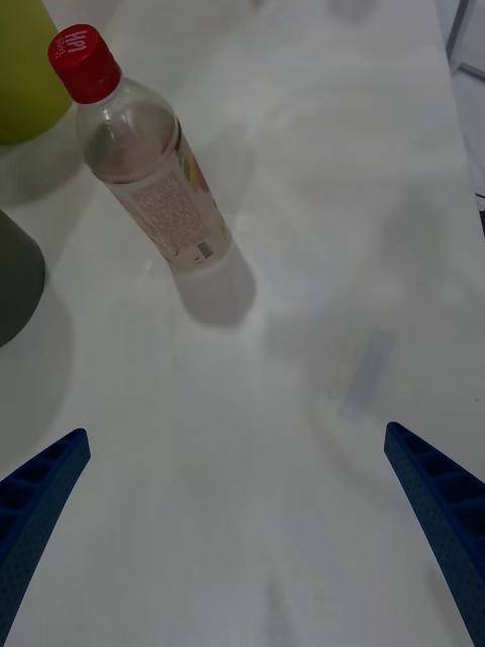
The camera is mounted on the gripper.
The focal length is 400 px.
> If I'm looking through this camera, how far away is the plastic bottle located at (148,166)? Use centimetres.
25.1 centimetres
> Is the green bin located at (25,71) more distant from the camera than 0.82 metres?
no
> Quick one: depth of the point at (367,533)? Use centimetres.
29.1 centimetres
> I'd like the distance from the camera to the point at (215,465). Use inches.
12.9 inches
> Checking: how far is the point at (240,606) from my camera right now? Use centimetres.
29.4 centimetres
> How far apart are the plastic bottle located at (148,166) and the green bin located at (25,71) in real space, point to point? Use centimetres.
30.4 centimetres
